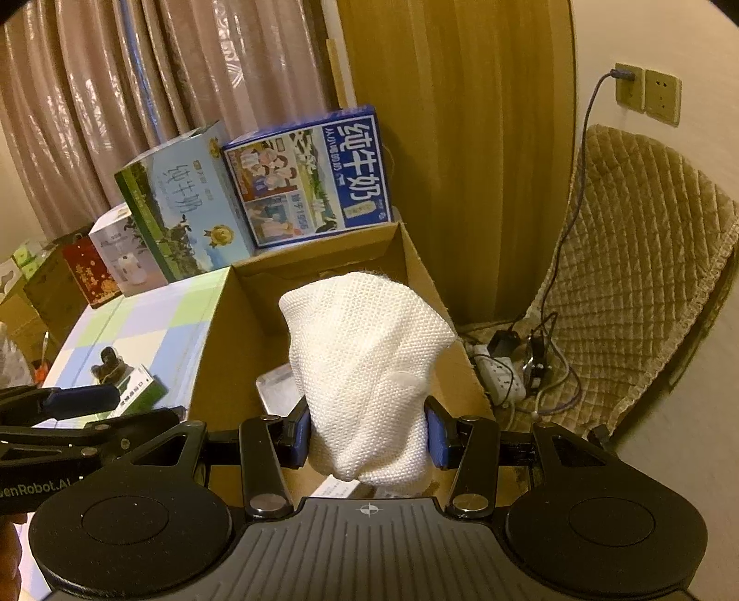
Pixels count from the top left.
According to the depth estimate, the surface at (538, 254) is 84.1 centimetres from the camera.
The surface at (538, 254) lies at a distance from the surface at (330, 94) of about 102.1 centimetres.
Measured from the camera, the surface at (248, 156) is 53.2 centimetres away.
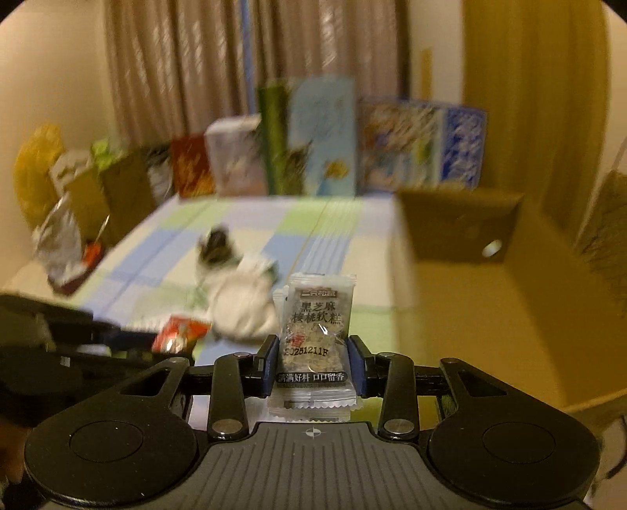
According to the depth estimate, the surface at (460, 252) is 41.8 centimetres from the camera.
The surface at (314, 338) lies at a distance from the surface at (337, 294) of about 2.7 centimetres.
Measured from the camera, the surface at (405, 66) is 111.4 centimetres away.
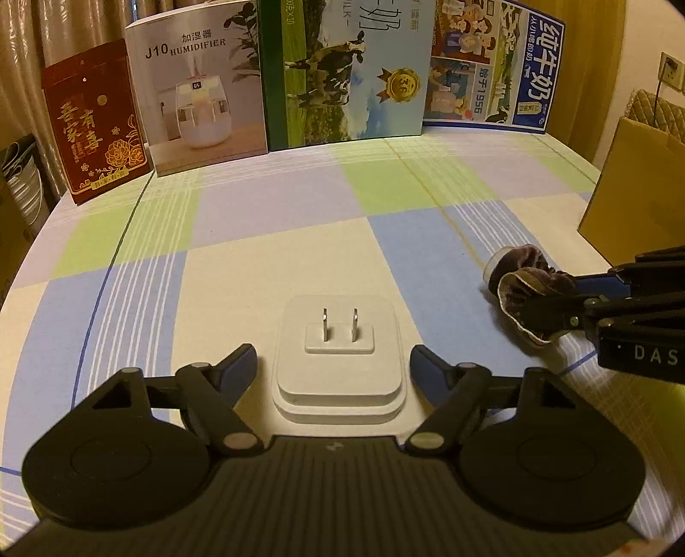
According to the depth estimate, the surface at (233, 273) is 21.0 centimetres from the camera.
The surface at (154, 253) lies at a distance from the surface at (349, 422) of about 19.2 centimetres.
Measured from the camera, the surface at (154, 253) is 22.5 centimetres away.
